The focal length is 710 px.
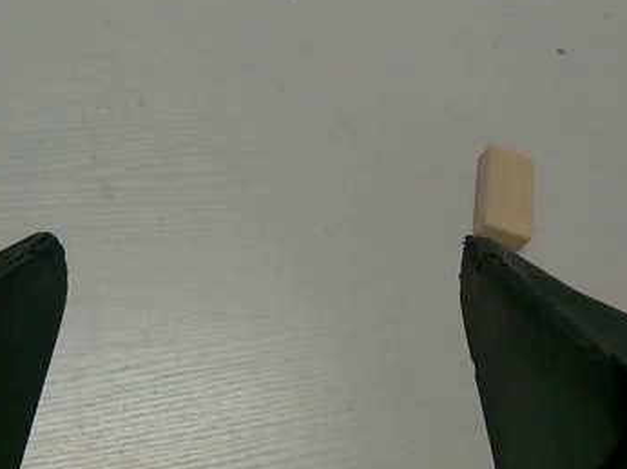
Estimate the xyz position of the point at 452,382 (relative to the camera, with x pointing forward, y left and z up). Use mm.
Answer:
(370, -70, -74)

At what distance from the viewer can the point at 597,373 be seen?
88mm

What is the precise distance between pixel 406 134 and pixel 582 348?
355mm

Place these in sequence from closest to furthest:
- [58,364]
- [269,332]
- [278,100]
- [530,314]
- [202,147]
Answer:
1. [530,314]
2. [58,364]
3. [269,332]
4. [202,147]
5. [278,100]

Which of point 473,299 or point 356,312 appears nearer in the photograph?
point 473,299

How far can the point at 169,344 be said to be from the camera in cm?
33.5

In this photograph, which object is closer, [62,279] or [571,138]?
[62,279]

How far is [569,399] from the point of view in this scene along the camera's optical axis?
96 millimetres

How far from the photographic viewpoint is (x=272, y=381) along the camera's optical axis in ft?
1.12

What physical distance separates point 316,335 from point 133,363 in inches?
3.54

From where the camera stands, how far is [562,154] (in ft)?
1.54

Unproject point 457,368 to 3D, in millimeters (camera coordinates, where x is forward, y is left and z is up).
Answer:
(374, -73, -68)

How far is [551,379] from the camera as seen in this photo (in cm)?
10.3

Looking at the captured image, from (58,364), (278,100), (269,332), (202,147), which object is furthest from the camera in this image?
(278,100)

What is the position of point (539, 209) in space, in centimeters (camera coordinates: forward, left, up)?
(44.1, -13.8, 1.6)

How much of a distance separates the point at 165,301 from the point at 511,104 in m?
0.27

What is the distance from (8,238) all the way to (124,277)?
0.06 meters

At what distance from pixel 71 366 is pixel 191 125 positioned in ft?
0.48

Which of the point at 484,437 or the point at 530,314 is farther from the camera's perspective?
the point at 484,437

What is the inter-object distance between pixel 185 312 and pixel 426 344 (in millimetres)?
125

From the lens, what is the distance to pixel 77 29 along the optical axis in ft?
1.31

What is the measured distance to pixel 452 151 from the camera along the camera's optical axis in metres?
0.44

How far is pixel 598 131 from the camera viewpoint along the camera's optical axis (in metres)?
0.49
